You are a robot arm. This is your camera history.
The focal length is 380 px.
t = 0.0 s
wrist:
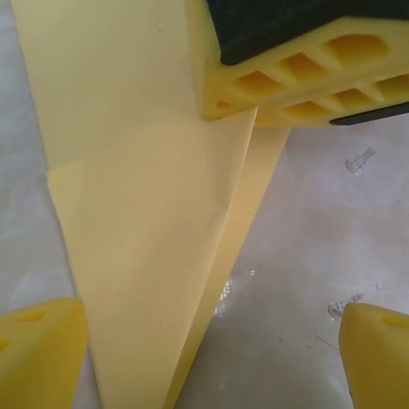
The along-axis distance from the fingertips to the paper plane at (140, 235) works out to 2.6 cm.
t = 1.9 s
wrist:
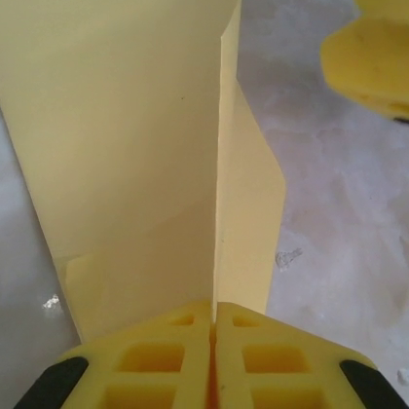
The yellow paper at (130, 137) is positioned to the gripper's left.
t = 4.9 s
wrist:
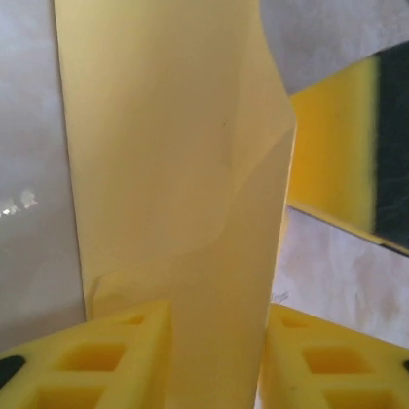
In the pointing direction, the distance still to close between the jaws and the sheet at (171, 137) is 4.6 cm.
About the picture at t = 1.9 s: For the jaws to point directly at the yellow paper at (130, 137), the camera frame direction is up.
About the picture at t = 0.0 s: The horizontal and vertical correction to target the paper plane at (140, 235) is 2.2 cm left and 0.7 cm up.
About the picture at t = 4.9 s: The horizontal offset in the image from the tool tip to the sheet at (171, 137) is 1.4 cm left.
